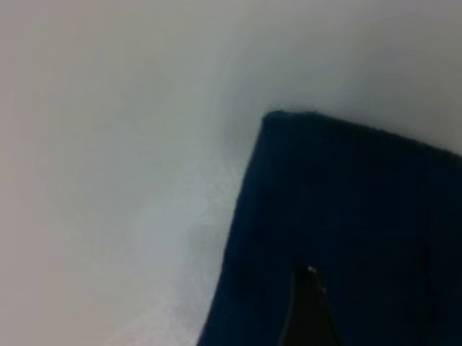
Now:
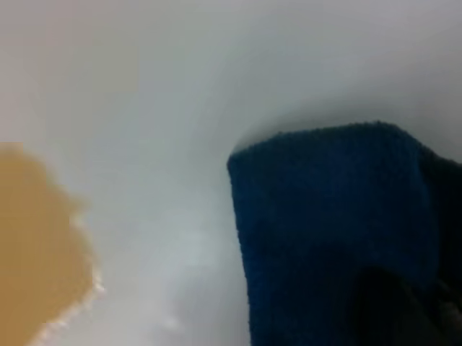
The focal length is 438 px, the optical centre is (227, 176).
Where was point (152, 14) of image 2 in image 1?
out of view
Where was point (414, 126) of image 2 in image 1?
out of view
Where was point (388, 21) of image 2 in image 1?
out of view
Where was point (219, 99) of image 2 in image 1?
out of view
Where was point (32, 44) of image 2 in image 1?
out of view
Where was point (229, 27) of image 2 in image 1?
out of view
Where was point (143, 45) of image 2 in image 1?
out of view
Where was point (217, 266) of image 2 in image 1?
out of view
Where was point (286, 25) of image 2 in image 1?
out of view
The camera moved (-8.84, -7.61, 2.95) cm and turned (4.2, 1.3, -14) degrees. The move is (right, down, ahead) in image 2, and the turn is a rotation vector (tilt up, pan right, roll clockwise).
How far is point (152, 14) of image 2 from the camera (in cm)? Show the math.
Same point in image 1: out of view, so can't triangulate
Estimated depth ≈ 14.0 cm
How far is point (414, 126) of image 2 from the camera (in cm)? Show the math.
Same point in image 1: out of view, so can't triangulate
Estimated depth ≈ 14.1 cm
